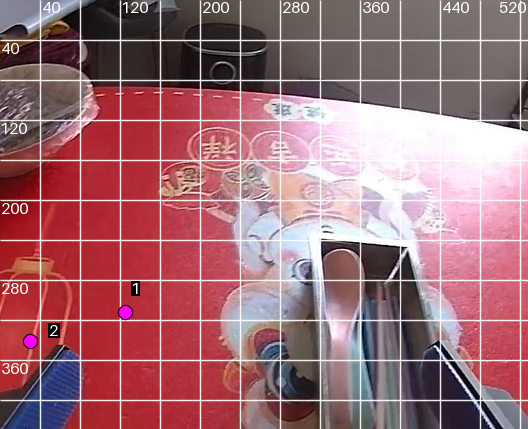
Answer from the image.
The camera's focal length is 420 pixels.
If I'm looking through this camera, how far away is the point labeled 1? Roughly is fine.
It's about 13 inches away.
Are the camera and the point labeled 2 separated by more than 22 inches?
no
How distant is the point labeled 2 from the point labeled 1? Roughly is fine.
I get 3 inches.
